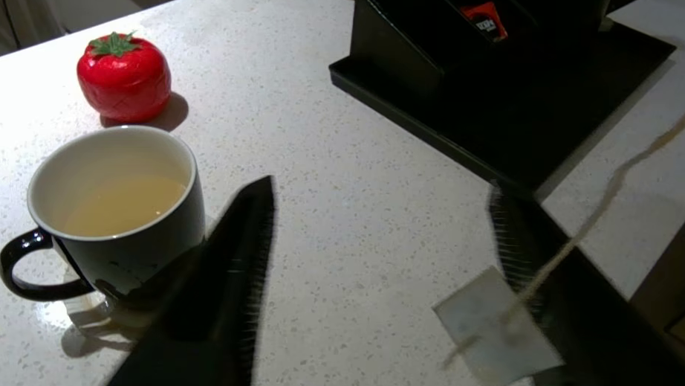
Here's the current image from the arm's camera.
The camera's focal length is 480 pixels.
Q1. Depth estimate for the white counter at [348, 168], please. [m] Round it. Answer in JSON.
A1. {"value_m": 0.44}

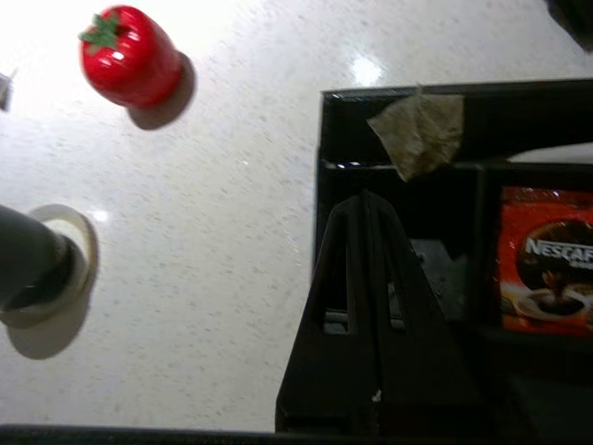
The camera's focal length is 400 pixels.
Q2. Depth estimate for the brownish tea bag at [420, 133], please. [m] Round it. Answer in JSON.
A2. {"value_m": 0.18}

